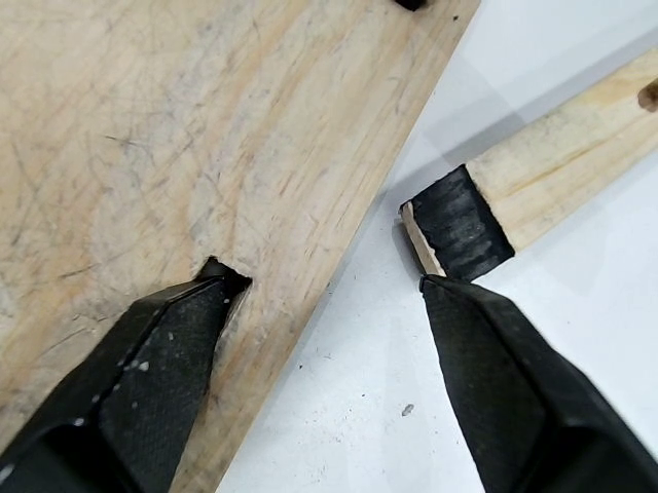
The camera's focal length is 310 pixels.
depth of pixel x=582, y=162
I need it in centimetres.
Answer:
11.2 cm
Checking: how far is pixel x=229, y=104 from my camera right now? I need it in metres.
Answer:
0.105 m
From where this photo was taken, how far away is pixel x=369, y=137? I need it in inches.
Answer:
4.3 in
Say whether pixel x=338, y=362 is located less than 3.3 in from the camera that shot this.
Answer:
no
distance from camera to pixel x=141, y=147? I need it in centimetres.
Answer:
10.0 cm
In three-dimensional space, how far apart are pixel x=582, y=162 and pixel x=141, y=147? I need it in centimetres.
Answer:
15.1 cm
